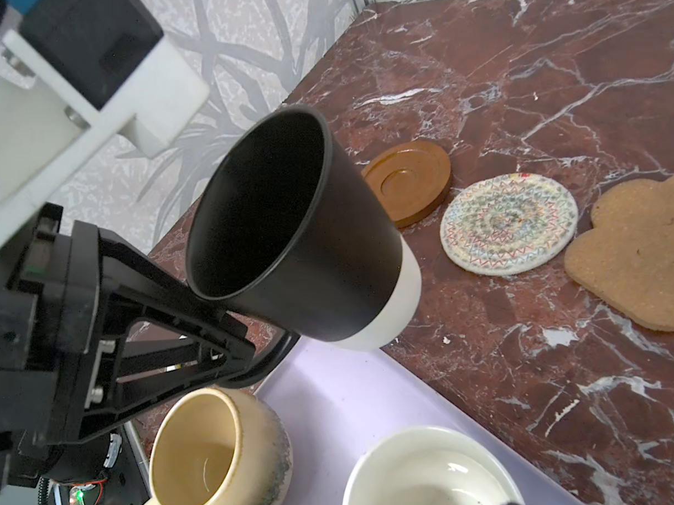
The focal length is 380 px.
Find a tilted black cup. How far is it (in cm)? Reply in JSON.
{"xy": [303, 230], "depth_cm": 13.2}
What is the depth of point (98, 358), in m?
0.130
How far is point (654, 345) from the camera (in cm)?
24.6
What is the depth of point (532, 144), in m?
0.364
